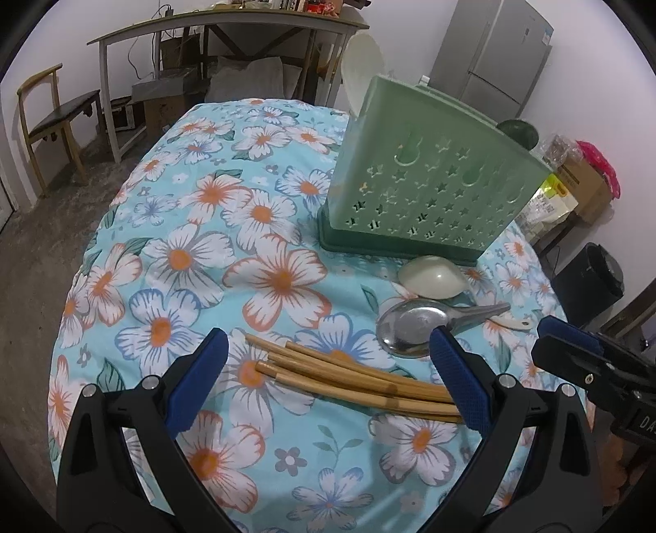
Q1. Locate a cream plastic spoon with one point. It may not be in the frame, in which case answer 'skip'.
A1. 433,276

Q2. The steel ladle at 413,323 closer than 3 in to the lens? It may not be in the frame, in which case answer 'skip'.
A2. No

Q3. Depth to the green perforated utensil holder at 426,193, please. Answer in a sentence. It may not be in the frame, in which case answer 'skip'.
A3. The camera sees the green perforated utensil holder at 426,193 at a depth of 6.6 in.

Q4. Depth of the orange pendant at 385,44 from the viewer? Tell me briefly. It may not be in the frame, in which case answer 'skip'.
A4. skip

